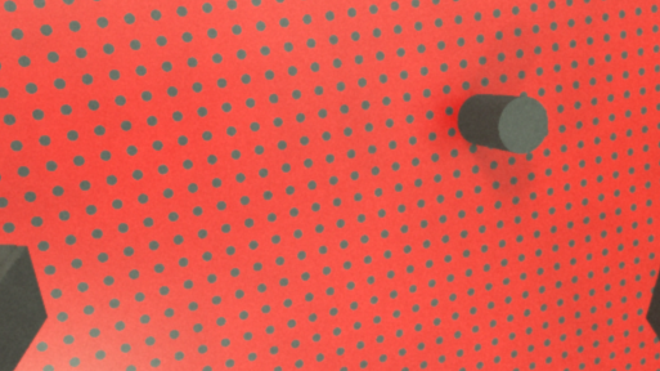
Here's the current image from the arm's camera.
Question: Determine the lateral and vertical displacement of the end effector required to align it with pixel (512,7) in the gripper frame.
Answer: To point right at pixel (512,7), I need to shift 2.5 inches right and 0.4 inches up.

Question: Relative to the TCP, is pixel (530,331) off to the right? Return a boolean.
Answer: true

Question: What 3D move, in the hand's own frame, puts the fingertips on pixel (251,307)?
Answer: I can touch pixel (251,307) with my fingertips by moving 1.3 inches left, 3.2 inches down and 3.6 inches forward.

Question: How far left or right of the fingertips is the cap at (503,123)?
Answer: Relative to the jaws, the side-to-side position of the cap at (503,123) is 2.1 inches right.

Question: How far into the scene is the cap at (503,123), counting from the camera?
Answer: The distance from the camera to the cap at (503,123) is 8.3 inches.

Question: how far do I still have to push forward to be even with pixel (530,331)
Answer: For the fingertips to be even with pixel (530,331), the arm must advance 4.7 inches.

